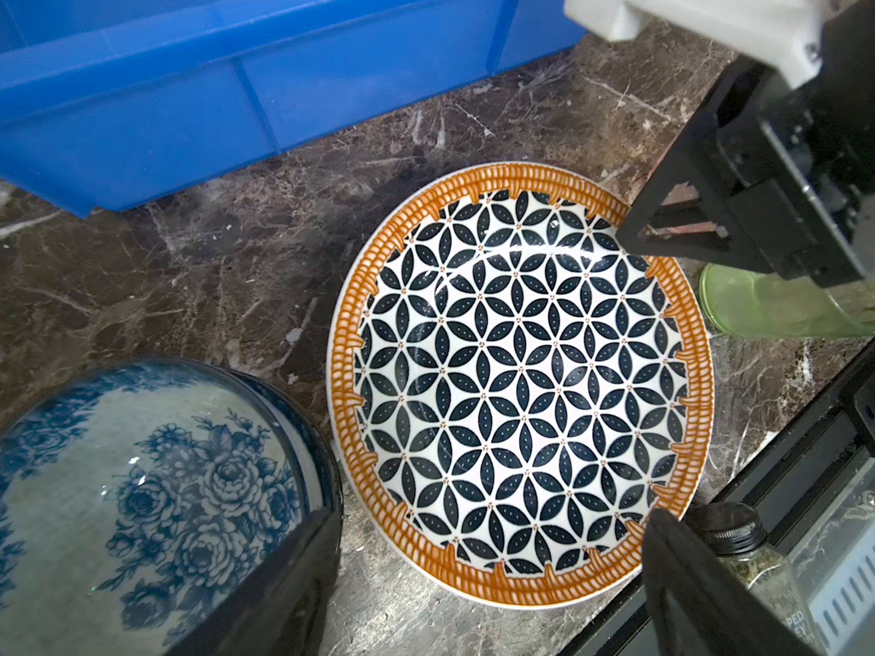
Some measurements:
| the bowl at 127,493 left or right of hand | left |
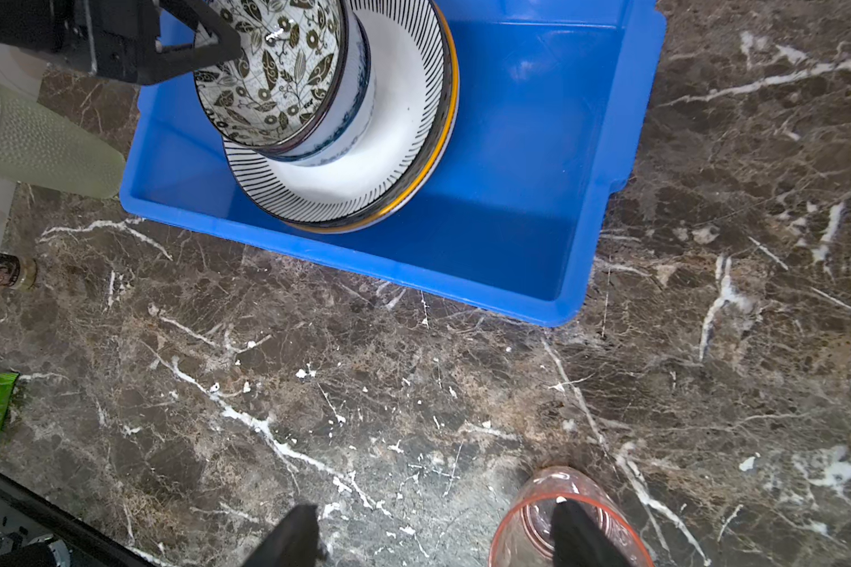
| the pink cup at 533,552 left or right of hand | right |
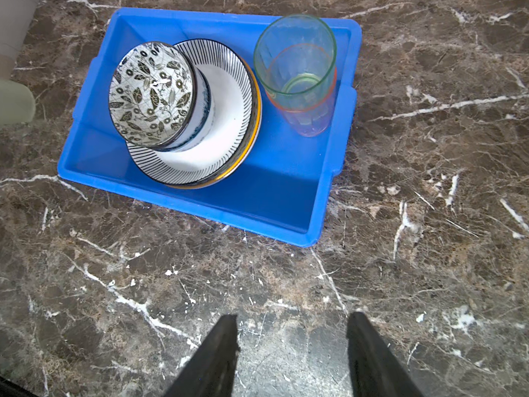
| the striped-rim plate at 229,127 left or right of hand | left |
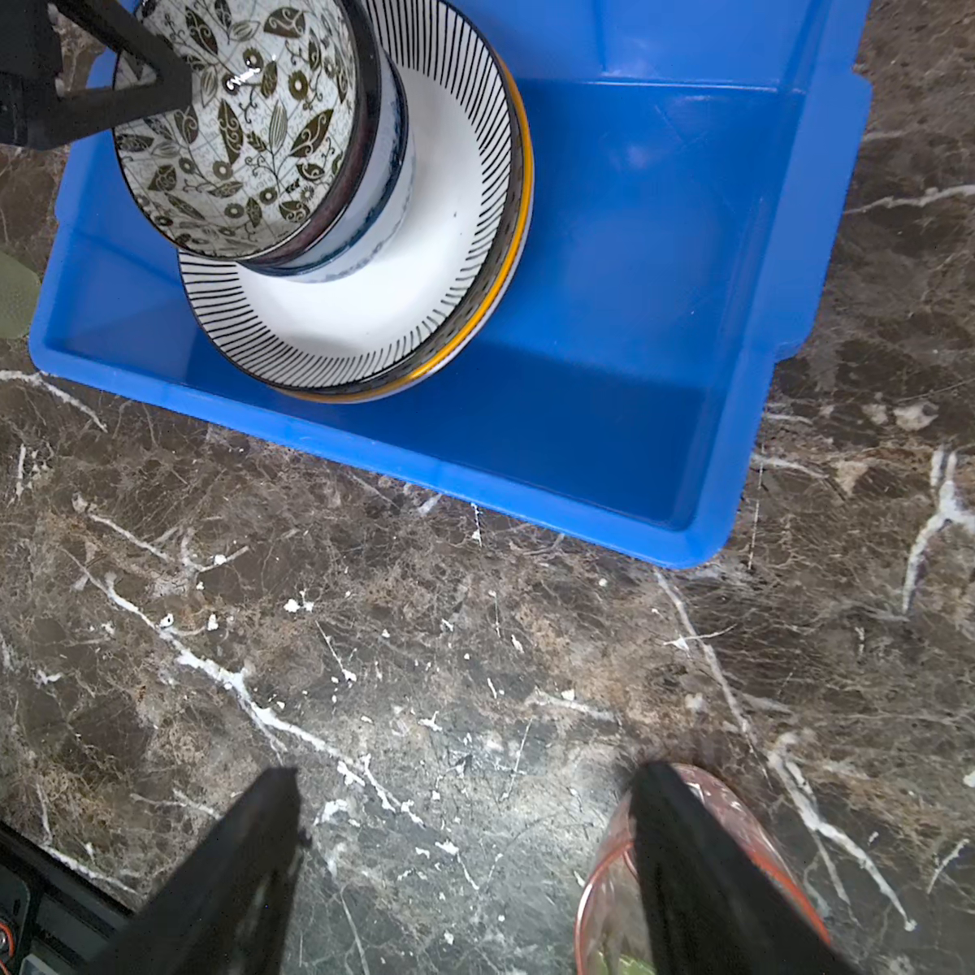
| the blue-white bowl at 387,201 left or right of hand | left |
